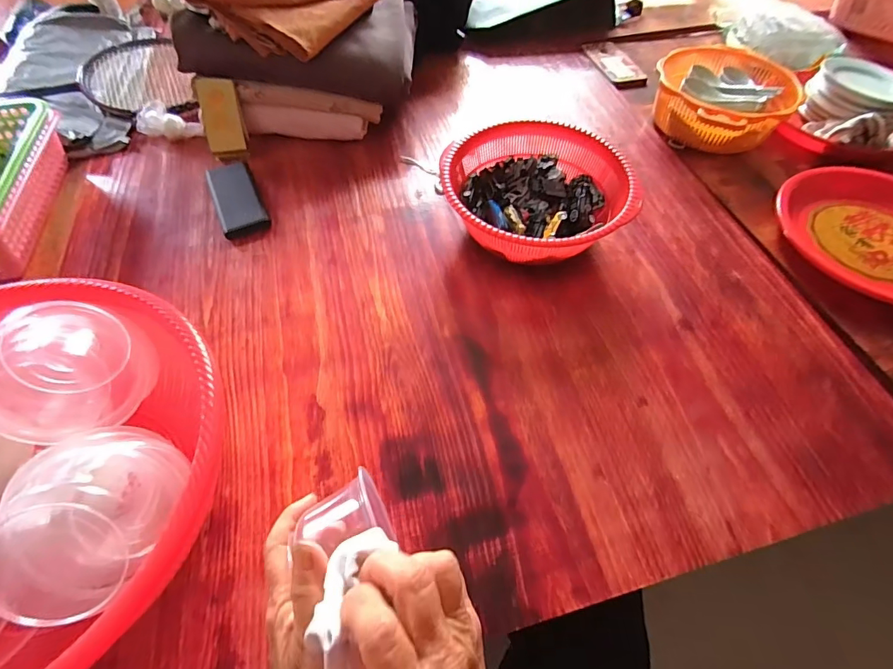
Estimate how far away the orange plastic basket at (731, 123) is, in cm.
73.6
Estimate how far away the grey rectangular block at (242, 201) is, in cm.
64.4
